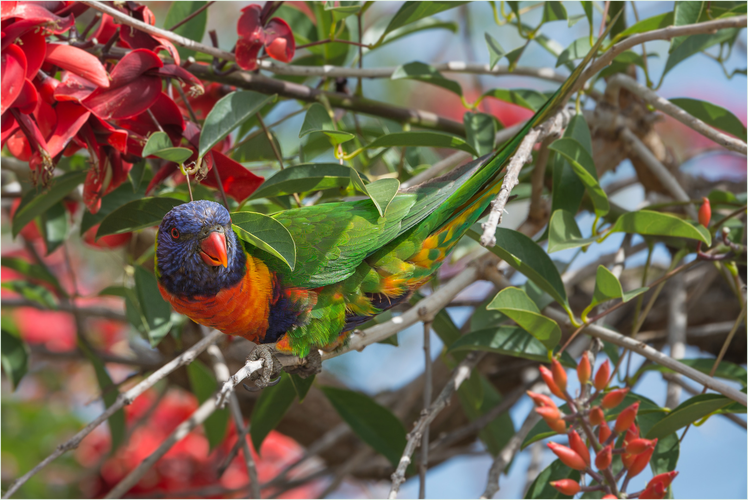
depth reading for the red flower petal seen at (77, 63) ... 372 millimeters
the rainbow lorikeet z-depth ... 405 millimeters
the green leaf seen at (508, 343) depth from viewpoint ... 427 millimeters
the spot at pixel (381, 253) ↔ the rainbow lorikeet seen at (326, 257) distance ... 34 millimeters
camera depth of the spot at pixel (381, 253) ... 424 millimeters
